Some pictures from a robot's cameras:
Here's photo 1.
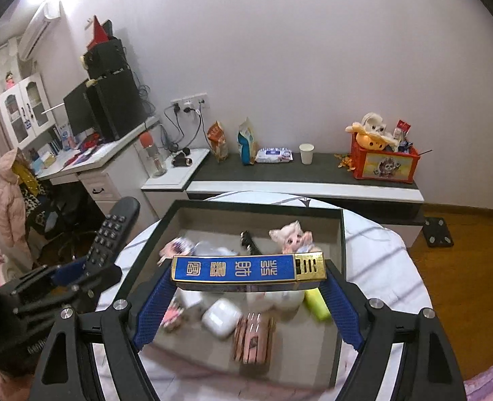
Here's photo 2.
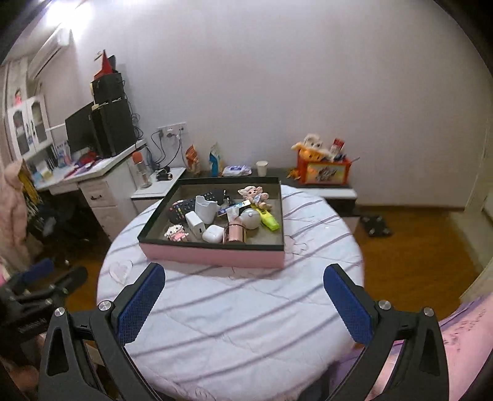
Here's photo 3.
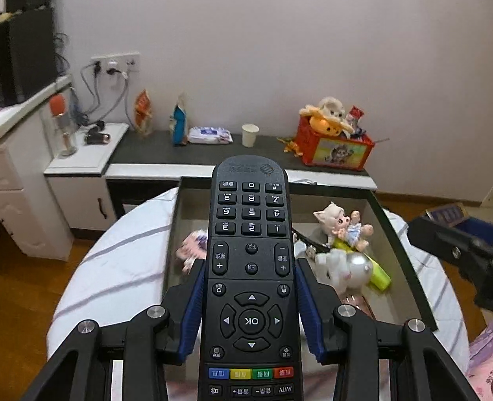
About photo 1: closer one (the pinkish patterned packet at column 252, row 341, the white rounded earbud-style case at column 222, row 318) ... the pinkish patterned packet
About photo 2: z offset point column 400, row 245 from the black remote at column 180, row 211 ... 0.694 m
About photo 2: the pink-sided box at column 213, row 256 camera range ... 0.326 m
